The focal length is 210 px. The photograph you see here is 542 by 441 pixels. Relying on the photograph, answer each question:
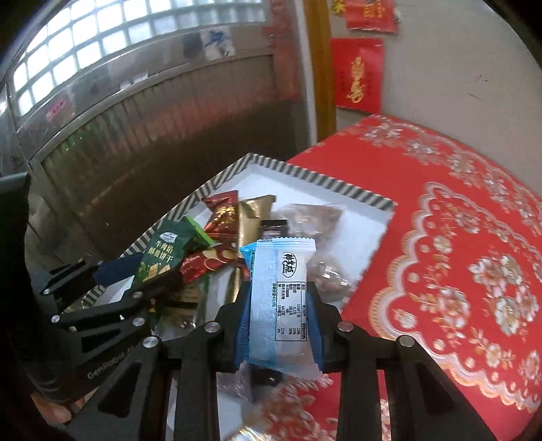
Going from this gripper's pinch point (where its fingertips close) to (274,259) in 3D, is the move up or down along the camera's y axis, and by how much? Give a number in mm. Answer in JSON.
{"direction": "up", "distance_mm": 22}

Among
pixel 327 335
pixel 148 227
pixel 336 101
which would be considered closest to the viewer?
pixel 327 335

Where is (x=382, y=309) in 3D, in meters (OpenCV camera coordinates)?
(0.098, 0.070, 0.165)

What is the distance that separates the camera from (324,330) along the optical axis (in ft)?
0.24

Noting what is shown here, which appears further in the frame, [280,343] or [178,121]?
[178,121]

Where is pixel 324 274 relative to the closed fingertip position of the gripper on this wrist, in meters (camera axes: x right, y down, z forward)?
(0.036, -0.004, 0.030)

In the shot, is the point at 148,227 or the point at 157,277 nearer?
the point at 157,277

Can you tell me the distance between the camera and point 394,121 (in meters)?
0.46

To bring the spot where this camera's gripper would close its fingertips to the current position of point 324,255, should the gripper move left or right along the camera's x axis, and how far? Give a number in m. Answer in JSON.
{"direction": "right", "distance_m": 0.040}

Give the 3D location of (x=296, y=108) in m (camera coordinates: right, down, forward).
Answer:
(0.064, -0.402, 0.581)

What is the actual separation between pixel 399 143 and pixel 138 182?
56.4 centimetres

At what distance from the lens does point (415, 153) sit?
1.099 ft

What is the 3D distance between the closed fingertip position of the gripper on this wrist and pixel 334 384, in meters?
0.10

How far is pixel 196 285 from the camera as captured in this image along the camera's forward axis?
0.18 metres

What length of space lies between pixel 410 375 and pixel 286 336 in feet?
0.20

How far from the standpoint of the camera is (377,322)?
159 millimetres

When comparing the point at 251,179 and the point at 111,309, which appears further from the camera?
the point at 251,179

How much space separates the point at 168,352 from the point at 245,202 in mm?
179

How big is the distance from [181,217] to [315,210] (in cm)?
17.3

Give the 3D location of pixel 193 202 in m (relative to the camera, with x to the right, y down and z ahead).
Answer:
(-0.111, -0.042, 0.263)

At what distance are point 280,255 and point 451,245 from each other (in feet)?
0.75

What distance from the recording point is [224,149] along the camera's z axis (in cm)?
48.3

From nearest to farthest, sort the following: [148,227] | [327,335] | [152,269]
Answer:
[327,335]
[152,269]
[148,227]

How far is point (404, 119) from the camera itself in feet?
1.56

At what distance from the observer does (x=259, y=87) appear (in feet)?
1.48

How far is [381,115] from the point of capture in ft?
1.63

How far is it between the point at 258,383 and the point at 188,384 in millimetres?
117
